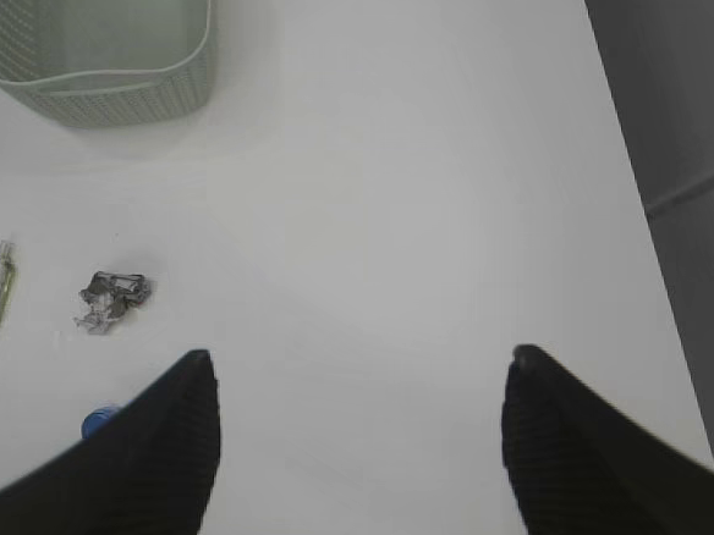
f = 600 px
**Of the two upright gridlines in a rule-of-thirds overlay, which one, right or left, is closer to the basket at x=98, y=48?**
left

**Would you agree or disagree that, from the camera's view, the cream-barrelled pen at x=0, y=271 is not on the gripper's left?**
disagree

